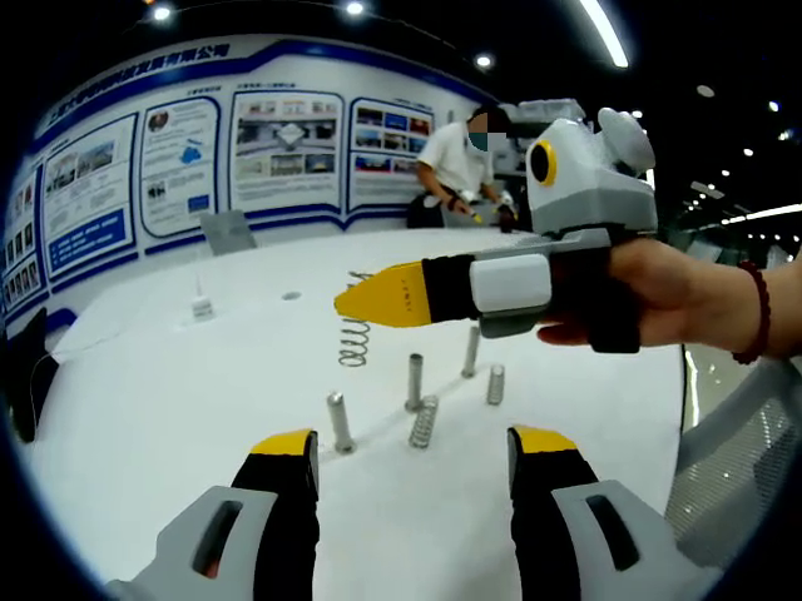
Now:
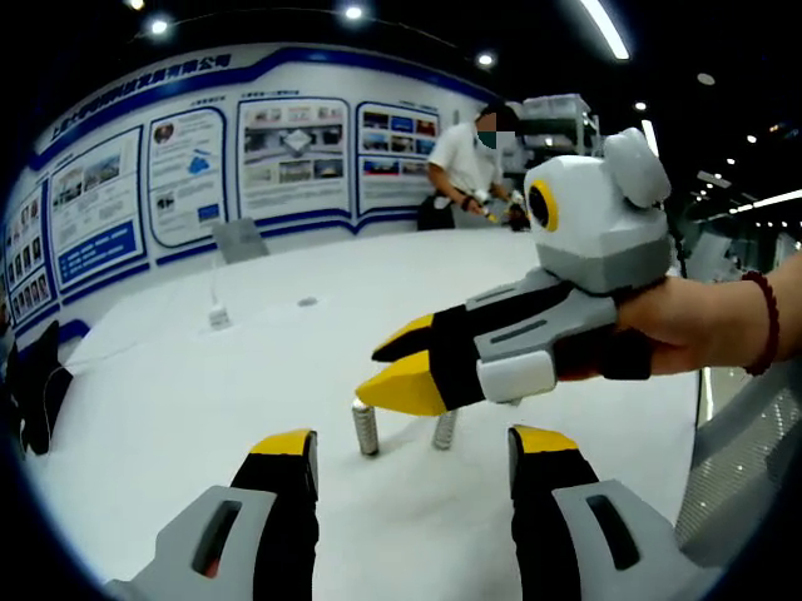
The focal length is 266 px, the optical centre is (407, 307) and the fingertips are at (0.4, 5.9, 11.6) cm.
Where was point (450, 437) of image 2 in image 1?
[428, 434]
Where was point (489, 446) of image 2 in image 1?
[469, 445]
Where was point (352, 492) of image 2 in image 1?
[334, 489]
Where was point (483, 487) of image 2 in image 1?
[466, 487]
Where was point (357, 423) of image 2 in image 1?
[332, 418]
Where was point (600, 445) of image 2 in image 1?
[586, 446]
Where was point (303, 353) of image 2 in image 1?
[285, 347]
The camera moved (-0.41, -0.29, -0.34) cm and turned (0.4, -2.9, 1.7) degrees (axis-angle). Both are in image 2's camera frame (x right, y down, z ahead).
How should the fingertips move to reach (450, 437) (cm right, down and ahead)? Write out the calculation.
Same point in image 1: (428, 434)
Lens distortion: small
Without the rotation = (428, 434) rotated by (-0.4, 2.9, -1.7) degrees = (446, 436)
Parallax in x = 446 - 450 = -4 px, too small to triangulate
Depth ≈ 20.2 cm
Right of the camera ≈ 3.6 cm
Down from the camera ≈ 10.9 cm
From the fingertips = (right, down, depth) - fingertips = (3.6, 10.9, 20.2) - (0.4, 5.9, 11.6) = (3.2, 5.0, 8.6) cm
Would the fingertips close on that exact spot? no
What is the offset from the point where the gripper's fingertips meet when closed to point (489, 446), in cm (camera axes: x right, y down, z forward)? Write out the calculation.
Same point in image 1: (469, 445)
Lens distortion: too large to triangulate
Depth ≈ 19.3 cm
Right of the camera ≈ 6.8 cm
Down from the camera ≈ 11.6 cm
From the fingertips = (right, down, depth) - fingertips = (6.8, 11.6, 19.3) - (0.4, 5.9, 11.6) = (6.4, 5.7, 7.7) cm
Would the fingertips close on that exact spot? no
